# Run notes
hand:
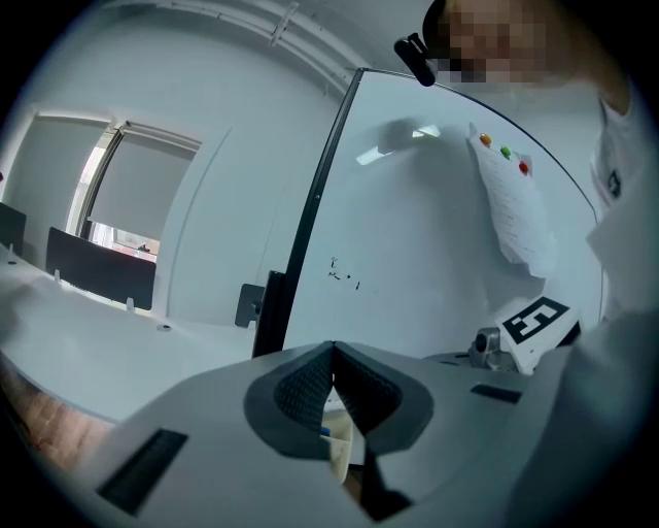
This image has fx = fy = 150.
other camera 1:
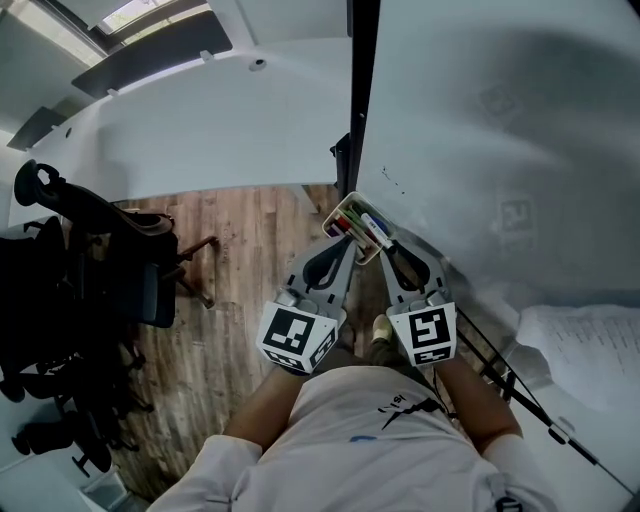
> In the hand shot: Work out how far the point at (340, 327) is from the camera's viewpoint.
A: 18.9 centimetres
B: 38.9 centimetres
A
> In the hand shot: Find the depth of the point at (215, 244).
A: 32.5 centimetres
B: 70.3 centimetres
B
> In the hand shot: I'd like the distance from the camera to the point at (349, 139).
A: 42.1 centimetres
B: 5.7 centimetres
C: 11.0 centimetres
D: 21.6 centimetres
D
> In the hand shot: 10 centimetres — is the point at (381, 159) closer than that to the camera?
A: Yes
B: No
B
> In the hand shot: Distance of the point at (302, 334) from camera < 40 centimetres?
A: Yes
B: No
A
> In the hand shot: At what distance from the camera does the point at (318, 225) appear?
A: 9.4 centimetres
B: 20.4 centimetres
B
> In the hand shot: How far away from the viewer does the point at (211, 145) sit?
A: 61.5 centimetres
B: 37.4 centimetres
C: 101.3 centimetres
A
